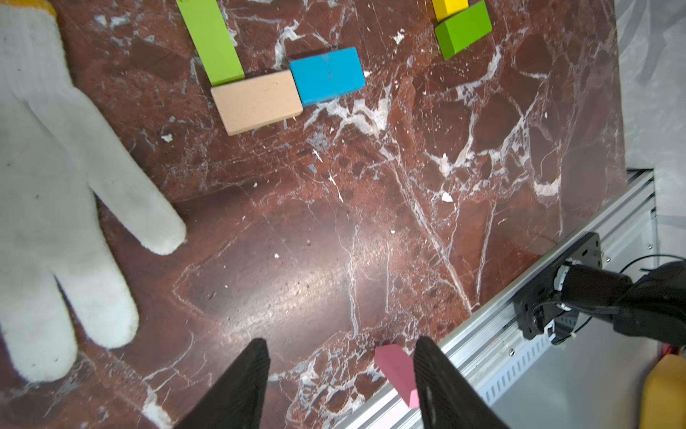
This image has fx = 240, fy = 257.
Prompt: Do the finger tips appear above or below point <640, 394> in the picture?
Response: above

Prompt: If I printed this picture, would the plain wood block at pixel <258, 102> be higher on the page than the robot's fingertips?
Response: yes

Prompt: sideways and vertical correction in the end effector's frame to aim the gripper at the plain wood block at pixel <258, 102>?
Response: 6.1 cm to the left and 7.7 cm up

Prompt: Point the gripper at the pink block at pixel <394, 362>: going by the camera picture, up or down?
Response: down

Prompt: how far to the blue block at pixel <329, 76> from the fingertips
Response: ~18.4 cm

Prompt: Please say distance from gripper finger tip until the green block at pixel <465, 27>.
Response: ~29.9 cm

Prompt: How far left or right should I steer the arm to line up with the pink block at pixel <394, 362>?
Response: 5.1 cm to the right

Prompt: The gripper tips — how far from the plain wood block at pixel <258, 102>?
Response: ~16.3 cm

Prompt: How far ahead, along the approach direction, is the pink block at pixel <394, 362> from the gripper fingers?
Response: ~8.4 cm

